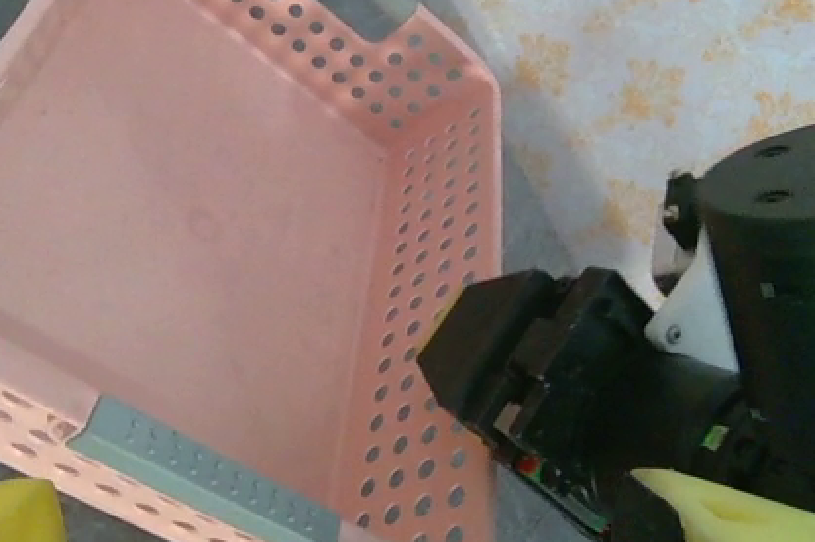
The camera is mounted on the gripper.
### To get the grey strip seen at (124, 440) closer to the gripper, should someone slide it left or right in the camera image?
right

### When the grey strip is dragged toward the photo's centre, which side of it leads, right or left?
right

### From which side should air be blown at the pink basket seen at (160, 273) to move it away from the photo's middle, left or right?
right

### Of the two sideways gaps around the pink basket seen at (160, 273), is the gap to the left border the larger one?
no

